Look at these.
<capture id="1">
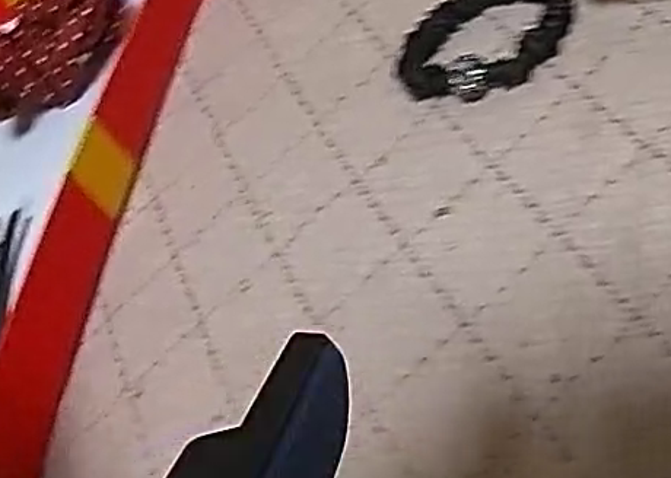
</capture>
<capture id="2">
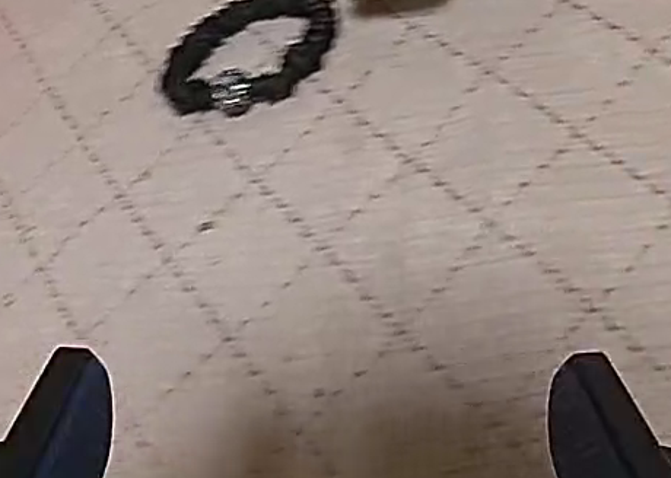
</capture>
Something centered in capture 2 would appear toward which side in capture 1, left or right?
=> Right.
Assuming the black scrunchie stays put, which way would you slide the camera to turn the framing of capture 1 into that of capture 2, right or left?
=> Right.
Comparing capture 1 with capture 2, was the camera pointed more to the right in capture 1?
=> No.
